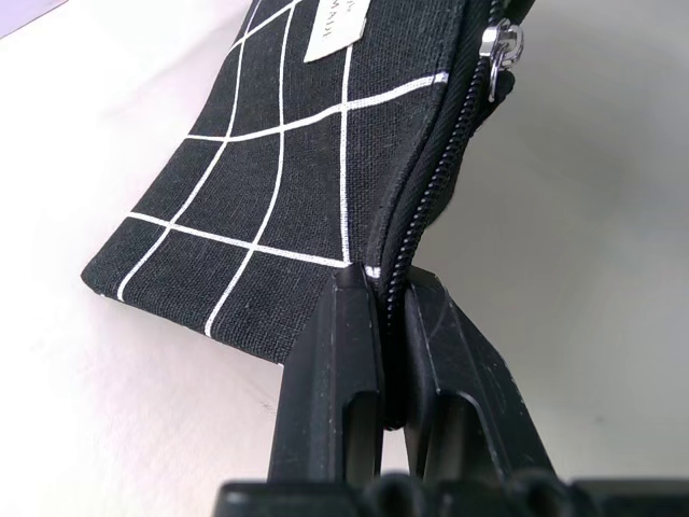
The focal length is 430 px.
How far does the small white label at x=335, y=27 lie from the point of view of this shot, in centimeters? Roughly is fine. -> Around 14 cm
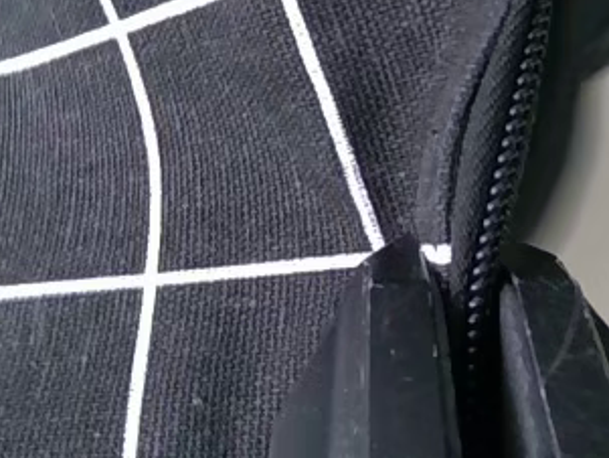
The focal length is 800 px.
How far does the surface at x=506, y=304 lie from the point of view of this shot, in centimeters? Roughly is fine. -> Around 8 cm
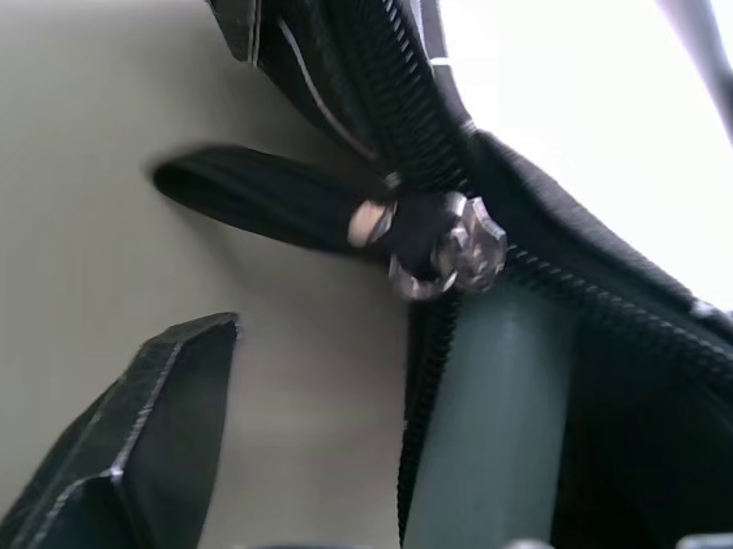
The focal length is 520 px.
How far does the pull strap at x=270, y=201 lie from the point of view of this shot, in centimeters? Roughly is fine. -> Around 8 cm
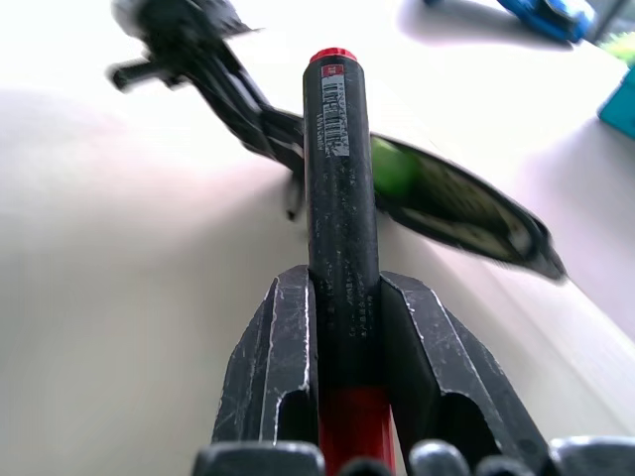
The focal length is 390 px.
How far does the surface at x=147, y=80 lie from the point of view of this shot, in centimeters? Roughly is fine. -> Around 22 cm
